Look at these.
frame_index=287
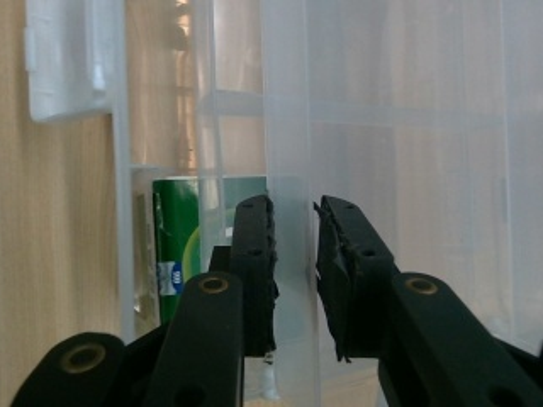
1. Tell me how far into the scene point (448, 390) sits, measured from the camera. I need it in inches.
Somewhere near 2.0 inches.
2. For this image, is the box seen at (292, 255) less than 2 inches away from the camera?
No
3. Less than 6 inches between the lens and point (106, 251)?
No
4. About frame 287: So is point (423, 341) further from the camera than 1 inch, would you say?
Yes
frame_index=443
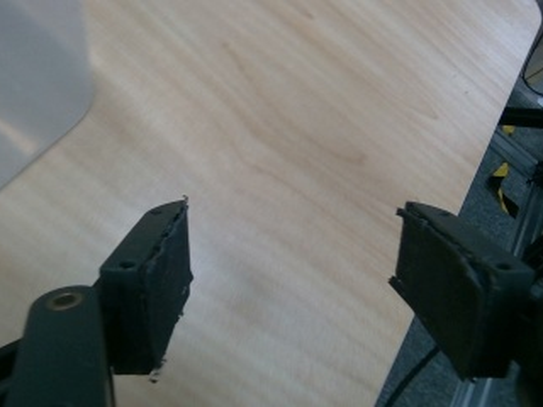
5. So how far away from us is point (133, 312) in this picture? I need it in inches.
It's roughly 2.7 inches from the lens.
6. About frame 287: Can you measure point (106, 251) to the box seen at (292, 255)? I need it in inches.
Close to 5.9 inches.
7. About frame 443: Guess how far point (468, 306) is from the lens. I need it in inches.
Close to 2.8 inches.
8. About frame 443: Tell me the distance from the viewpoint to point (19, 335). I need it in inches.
The camera is 5.1 inches from point (19, 335).
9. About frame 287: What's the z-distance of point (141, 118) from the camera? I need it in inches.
The camera is 9.5 inches from point (141, 118).
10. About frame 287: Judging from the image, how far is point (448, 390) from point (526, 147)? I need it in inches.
10.3 inches or so.
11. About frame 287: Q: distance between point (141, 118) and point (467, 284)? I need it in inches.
Roughly 9.4 inches.
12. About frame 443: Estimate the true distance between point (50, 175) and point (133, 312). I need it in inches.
The distance is about 4.3 inches.
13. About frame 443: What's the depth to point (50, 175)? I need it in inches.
Roughly 5.9 inches from the viewpoint.
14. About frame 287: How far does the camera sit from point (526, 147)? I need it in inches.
I'd estimate 10.1 inches.
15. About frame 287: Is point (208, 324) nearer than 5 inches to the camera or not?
Yes
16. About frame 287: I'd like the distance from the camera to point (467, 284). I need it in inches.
Somewhere near 9.5 inches.
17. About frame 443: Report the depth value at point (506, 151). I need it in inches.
46.8 inches or so.
